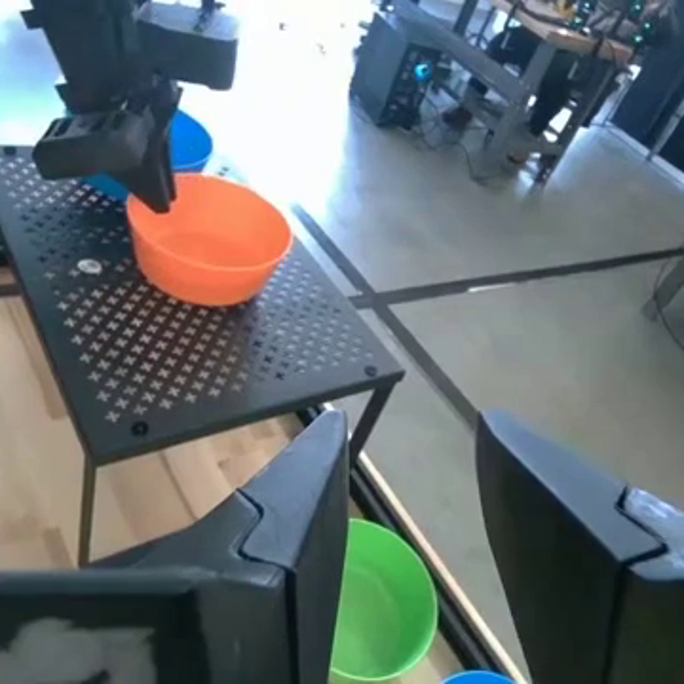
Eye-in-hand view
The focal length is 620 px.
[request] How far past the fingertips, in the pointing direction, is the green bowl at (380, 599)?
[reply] 288mm
